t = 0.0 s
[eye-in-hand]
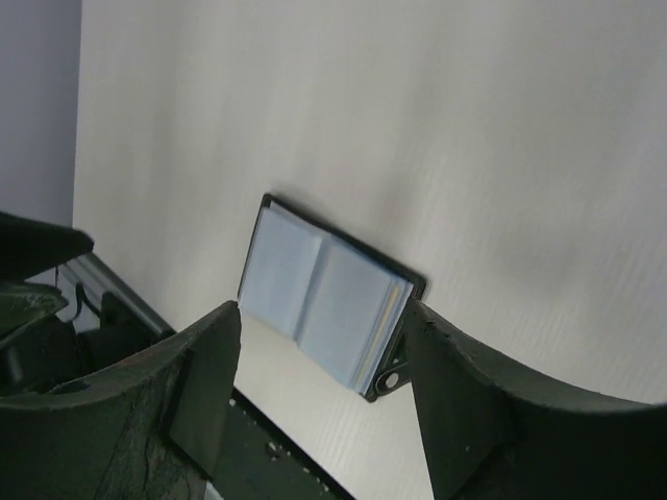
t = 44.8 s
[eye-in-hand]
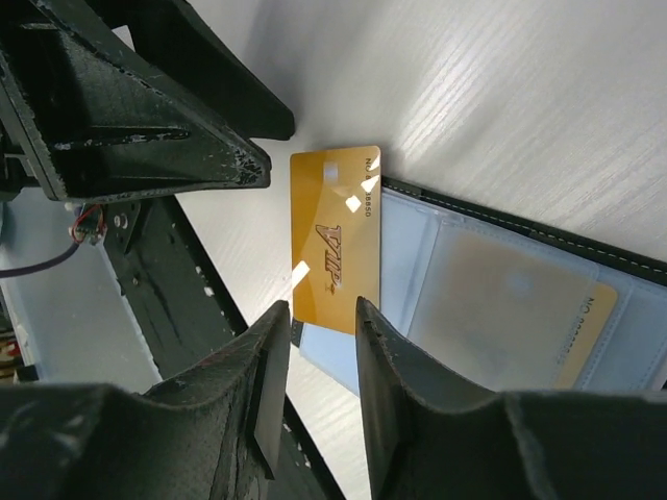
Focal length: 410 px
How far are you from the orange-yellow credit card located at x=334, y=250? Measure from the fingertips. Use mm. Looks like 49mm.
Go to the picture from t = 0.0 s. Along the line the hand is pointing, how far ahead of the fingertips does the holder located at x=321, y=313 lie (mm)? 86mm more.
